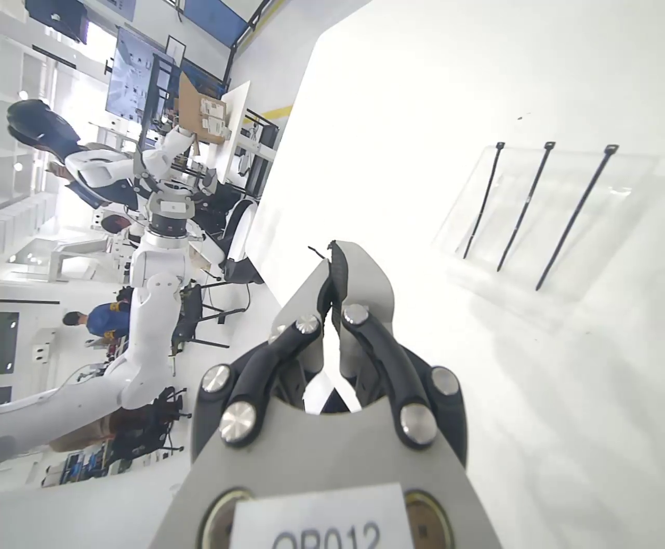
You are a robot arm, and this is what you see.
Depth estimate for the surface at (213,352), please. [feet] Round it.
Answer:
9 feet
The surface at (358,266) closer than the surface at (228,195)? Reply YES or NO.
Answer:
YES
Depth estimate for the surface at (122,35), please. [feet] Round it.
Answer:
9 feet
